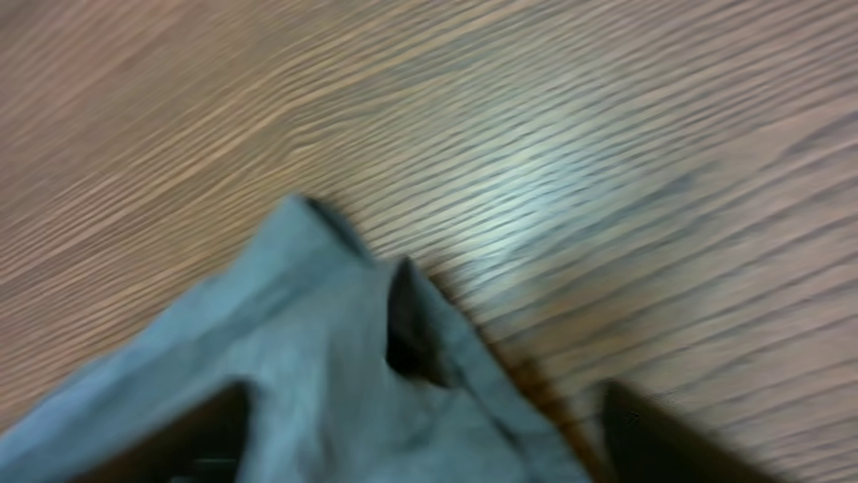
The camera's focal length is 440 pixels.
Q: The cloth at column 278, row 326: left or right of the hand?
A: Left, no doubt.
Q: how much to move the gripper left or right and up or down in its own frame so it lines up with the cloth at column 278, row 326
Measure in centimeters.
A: Move the gripper 7.0 centimeters to the left and 5.1 centimeters down.
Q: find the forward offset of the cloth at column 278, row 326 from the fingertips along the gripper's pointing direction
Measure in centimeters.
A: Roughly 9.7 centimeters.
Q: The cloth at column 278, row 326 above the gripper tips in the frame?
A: Yes.
